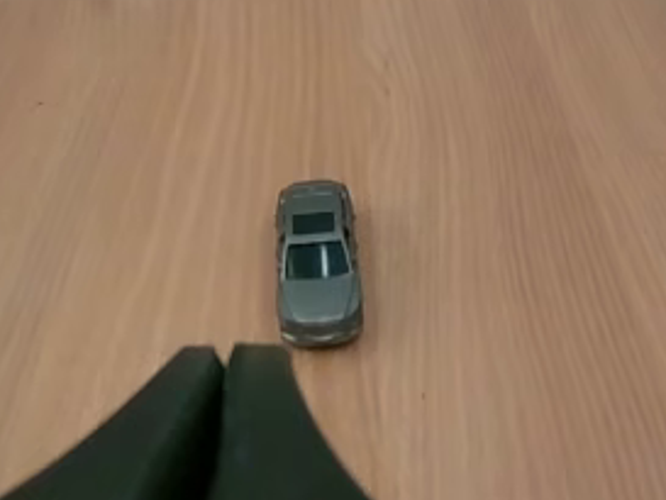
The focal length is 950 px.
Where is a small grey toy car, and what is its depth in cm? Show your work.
Location: (318, 286)
Edges: (279, 264), (358, 262)
Apparent span = √((358 − 279)² + (264 − 262)²) = 79 px
True span ≈ 2.4 cm
Depth = focal length × true span / apparent span = 950 × 2.4 / 79 = 28.9 cm
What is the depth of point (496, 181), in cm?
36.0
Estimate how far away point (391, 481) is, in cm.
25.4
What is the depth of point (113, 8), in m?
0.471
